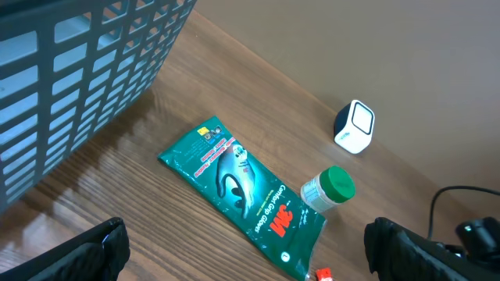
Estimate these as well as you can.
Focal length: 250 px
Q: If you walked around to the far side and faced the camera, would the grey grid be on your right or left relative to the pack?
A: Right
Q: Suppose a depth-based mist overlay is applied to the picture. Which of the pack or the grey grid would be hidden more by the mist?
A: The pack
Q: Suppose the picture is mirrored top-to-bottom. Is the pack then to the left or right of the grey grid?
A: Right
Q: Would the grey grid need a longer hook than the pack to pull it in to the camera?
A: No
